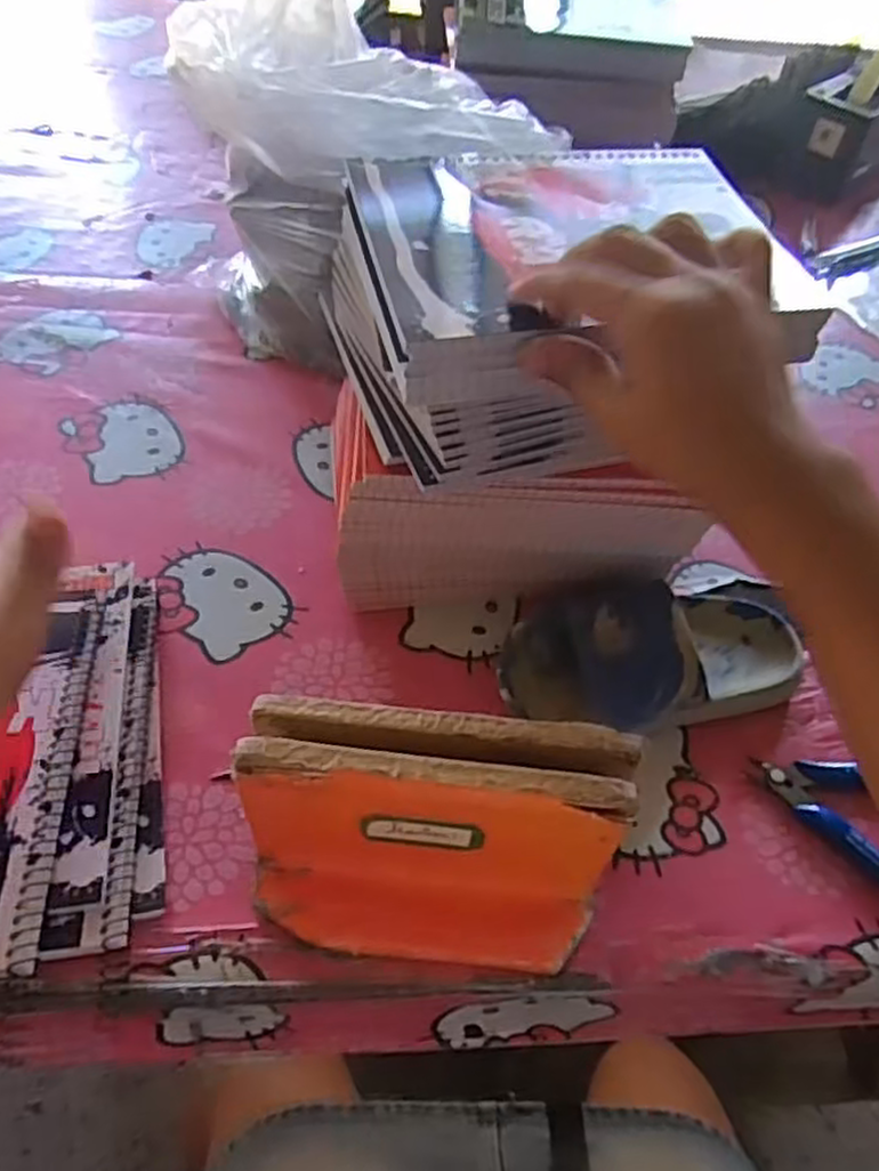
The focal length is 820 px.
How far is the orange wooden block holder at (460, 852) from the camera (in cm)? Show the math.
Endpoints: (234, 780), (633, 819)
Physical size ≈ 17.2 cm
Size in the image = √((633 − 234)² + (819 − 780)²) = 401 px
Depth = focal length × physical size / size in the image = 820 × 17.2 / 401 = 35.2 cm
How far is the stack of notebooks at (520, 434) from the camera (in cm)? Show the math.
Endpoints: (323, 309), (833, 309)
Physical size ≈ 28.2 cm
Size in the image = 833 − 323 = 510 px
Depth = focal length × physical size / size in the image = 820 × 28.2 / 510 = 45.3 cm
